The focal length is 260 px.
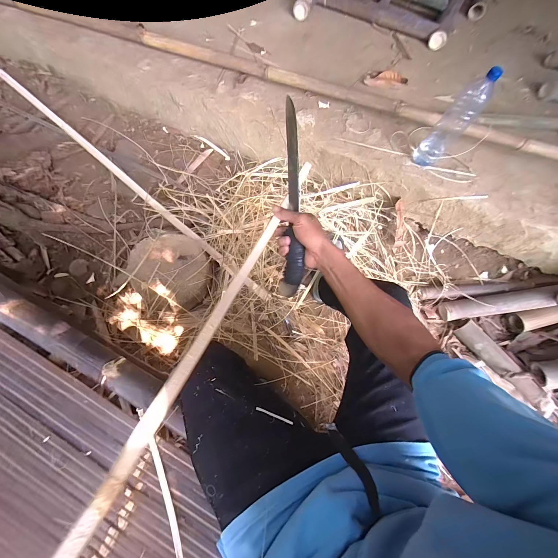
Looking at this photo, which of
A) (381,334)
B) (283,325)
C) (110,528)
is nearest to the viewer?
(381,334)

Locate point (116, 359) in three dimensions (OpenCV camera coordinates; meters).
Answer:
(-0.359, 0.178, 0.575)

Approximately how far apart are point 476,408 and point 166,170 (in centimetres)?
123.0

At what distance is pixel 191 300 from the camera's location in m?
0.869

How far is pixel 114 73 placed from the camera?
1100mm

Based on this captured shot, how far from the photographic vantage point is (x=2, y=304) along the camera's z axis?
57.7 centimetres

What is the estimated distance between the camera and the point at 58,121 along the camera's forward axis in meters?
1.083

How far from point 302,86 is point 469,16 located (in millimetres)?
965

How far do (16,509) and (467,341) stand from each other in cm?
130.0

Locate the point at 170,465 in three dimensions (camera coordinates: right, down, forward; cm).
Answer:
(-21.0, 36.2, 50.4)

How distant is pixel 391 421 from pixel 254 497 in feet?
0.863

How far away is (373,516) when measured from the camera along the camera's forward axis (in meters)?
0.343

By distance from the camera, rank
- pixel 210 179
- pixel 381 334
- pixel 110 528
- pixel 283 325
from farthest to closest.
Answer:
pixel 210 179
pixel 283 325
pixel 110 528
pixel 381 334

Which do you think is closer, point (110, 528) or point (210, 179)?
point (110, 528)

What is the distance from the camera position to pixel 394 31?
1156mm

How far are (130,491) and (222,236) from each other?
74.2 centimetres

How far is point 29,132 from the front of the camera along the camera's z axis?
42.26 inches

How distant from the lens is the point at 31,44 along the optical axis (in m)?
1.147

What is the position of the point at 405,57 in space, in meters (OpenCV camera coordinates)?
(0.550, -0.966, 1.131)

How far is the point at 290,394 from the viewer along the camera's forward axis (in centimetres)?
91.1

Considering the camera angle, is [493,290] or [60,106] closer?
[493,290]

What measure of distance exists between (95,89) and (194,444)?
1.478m

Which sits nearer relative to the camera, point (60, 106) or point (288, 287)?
point (288, 287)
